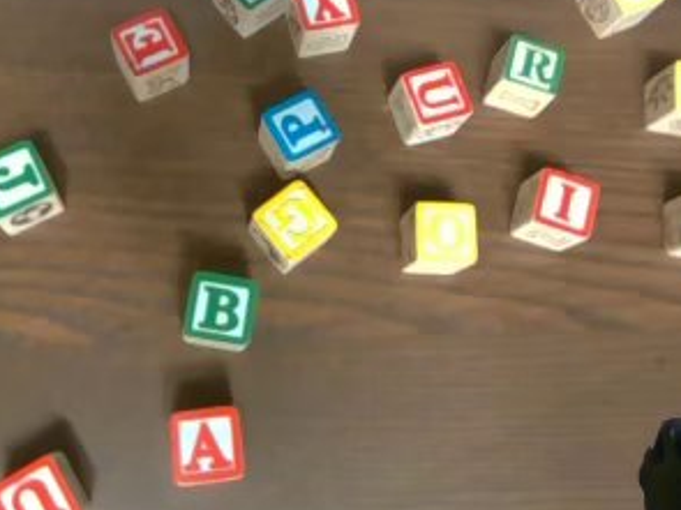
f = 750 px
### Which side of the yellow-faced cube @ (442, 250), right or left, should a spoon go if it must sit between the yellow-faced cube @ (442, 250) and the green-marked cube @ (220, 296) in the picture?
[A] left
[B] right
A

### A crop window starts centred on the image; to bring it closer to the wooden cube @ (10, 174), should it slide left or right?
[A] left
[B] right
A

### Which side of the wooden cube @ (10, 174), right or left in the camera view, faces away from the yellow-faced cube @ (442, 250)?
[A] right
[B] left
B

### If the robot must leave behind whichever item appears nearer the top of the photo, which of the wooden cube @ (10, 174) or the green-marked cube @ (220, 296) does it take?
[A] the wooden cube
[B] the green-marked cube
B

